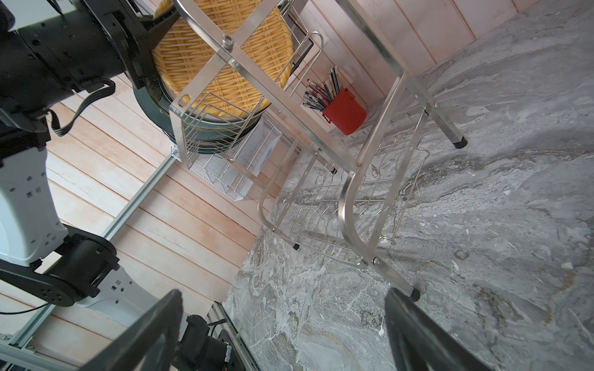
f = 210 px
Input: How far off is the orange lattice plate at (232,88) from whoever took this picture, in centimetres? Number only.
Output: 28.9
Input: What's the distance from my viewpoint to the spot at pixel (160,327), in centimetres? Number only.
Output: 7.1
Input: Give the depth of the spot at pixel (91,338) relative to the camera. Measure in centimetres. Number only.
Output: 62.9
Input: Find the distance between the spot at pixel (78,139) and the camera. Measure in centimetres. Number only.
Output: 69.0
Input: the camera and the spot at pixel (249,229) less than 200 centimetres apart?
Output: yes
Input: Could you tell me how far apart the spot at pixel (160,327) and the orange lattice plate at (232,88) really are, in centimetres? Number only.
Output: 27.7
